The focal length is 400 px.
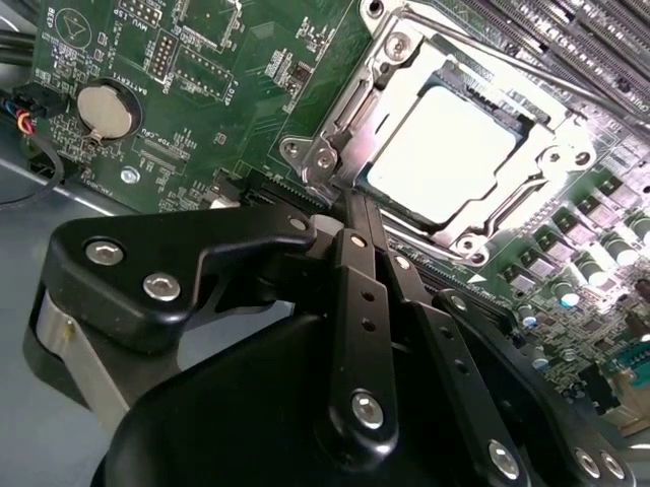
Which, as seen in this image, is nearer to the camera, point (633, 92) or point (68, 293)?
point (68, 293)

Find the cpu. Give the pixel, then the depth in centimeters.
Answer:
(452, 152), 14.4 centimeters

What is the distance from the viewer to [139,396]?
6.4 centimetres

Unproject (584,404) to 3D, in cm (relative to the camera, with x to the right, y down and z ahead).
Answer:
(14.3, 8.9, 21.8)

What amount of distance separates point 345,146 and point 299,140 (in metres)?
0.019

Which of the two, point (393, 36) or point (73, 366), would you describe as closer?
point (73, 366)

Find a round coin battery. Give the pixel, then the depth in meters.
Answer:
(107,111), 0.146 meters

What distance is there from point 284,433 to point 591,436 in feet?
0.224

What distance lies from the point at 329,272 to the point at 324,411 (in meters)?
0.046

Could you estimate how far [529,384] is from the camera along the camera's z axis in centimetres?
9.3

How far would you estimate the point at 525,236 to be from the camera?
17.0cm

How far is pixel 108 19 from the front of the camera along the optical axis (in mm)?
135

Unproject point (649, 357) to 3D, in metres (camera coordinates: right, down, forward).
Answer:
(0.161, 0.057, 0.196)

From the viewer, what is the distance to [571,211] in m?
0.162

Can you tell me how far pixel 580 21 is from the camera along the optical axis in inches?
4.84

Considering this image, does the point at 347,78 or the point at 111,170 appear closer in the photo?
the point at 347,78

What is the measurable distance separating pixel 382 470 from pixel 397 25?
0.122 meters

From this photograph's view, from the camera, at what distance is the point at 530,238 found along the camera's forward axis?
0.560ft

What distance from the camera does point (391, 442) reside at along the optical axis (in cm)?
6.0
